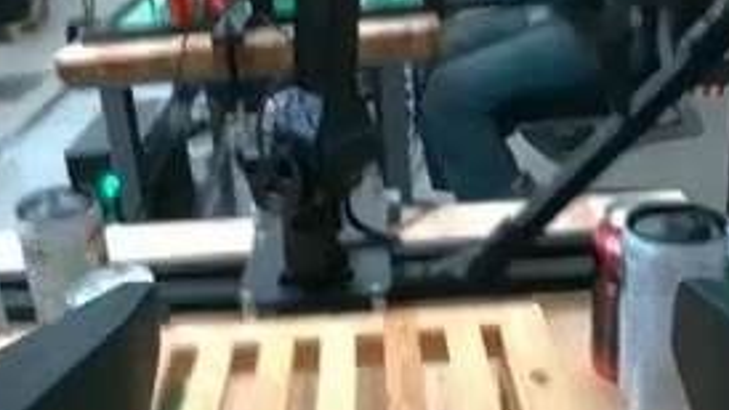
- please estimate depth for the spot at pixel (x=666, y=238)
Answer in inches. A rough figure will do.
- 19 in
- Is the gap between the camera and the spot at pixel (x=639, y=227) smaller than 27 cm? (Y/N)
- N
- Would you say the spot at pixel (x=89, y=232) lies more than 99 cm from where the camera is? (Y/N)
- N
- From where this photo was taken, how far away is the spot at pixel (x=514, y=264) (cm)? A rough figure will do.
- 75 cm
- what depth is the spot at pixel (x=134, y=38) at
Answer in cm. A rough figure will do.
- 182 cm
